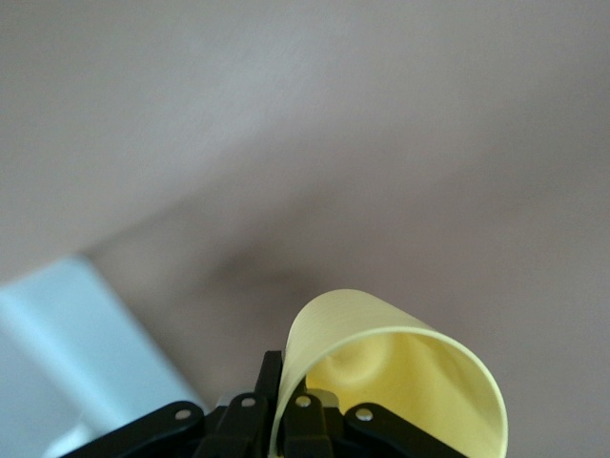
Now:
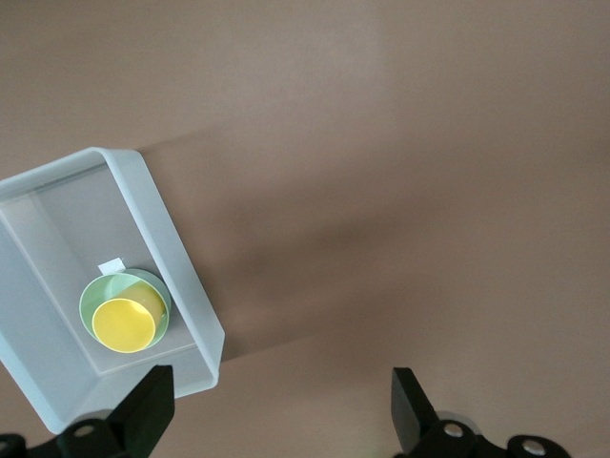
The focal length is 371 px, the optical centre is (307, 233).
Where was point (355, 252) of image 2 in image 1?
hidden
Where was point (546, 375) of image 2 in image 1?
out of view
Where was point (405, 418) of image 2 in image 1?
on the gripper
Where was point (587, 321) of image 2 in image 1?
out of view
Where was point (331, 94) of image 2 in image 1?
[382, 122]
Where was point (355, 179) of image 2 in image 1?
[432, 241]
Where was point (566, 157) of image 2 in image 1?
out of view
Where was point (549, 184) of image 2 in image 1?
out of view
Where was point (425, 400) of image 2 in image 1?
on the gripper
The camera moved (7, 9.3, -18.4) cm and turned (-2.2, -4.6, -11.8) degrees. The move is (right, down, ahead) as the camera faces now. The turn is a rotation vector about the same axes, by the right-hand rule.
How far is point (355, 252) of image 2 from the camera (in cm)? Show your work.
Same point in image 1: hidden, so can't triangulate
Depth ≈ 53.5 cm
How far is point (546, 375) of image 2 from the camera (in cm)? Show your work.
Same point in image 1: out of view, so can't triangulate
Depth ≈ 60.5 cm
